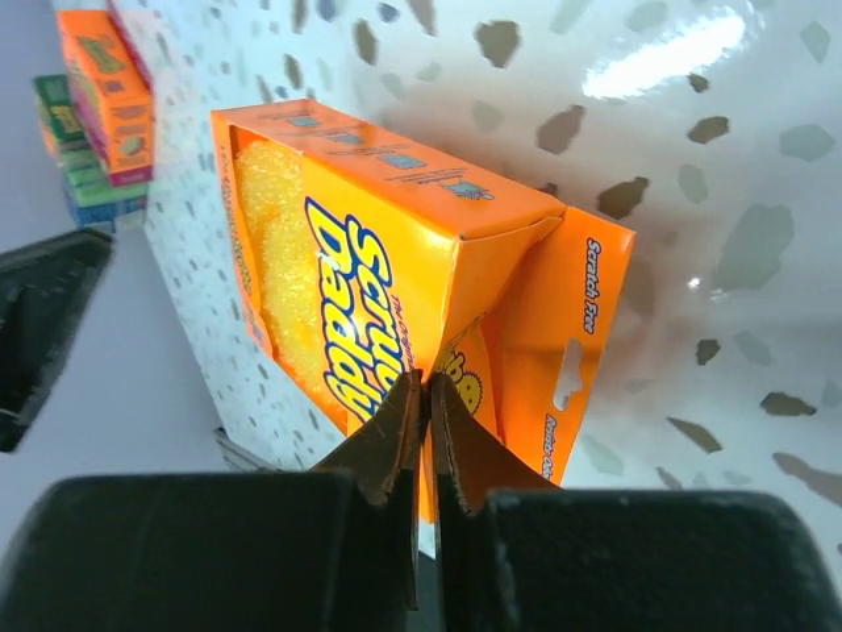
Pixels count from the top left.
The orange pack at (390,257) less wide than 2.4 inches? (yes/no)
No.
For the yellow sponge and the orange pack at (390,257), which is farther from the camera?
yellow sponge
